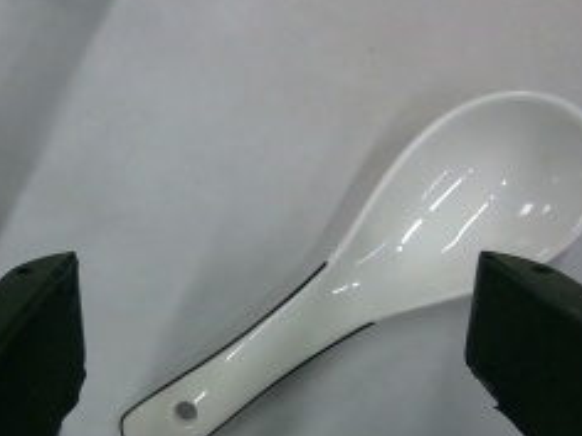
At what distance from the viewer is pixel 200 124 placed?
14.9 cm

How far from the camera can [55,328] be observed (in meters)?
0.079

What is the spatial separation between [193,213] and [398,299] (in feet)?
0.191

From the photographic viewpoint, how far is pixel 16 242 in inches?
5.54

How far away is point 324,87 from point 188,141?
0.133ft

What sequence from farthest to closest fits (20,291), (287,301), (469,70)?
(469,70) > (287,301) > (20,291)

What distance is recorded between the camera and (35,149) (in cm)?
14.6

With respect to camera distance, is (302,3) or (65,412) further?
(302,3)

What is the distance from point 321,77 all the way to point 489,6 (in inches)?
2.01

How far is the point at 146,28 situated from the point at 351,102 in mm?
62

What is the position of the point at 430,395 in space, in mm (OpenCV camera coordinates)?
(35, 46, 140)

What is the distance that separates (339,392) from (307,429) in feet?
0.041

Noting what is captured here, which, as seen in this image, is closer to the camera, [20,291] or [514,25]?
[20,291]

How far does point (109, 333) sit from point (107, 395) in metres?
0.016

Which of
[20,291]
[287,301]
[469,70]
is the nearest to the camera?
[20,291]

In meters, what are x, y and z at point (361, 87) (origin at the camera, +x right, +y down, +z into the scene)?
(0.019, -0.036, 0.153)

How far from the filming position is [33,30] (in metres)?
0.152

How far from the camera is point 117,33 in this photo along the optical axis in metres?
0.153

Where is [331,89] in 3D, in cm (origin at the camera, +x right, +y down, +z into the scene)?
(1.1, -3.5, 15.3)

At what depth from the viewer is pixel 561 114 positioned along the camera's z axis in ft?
0.433

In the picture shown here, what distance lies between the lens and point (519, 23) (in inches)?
6.22

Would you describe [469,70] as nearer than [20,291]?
No

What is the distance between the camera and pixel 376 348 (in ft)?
0.462
